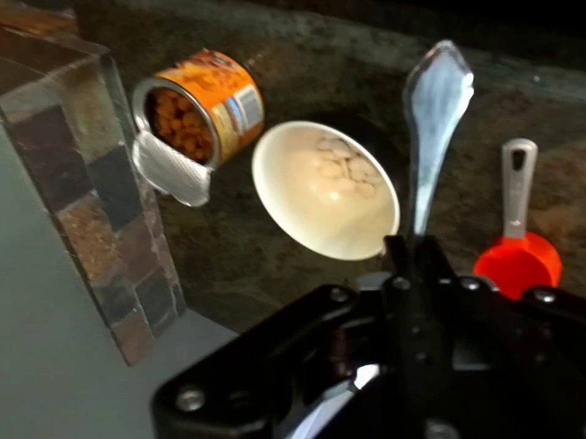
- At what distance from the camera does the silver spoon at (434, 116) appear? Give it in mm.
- 138 millimetres or so.
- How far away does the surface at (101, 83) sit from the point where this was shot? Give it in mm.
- Approximately 444 millimetres.
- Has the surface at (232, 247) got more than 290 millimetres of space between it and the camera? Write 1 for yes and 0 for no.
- 1
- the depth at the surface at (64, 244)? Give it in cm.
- 47.6 centimetres or so.
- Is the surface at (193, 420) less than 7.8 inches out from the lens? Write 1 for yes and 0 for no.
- 1
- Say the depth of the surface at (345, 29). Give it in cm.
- About 31.0 centimetres from the camera.
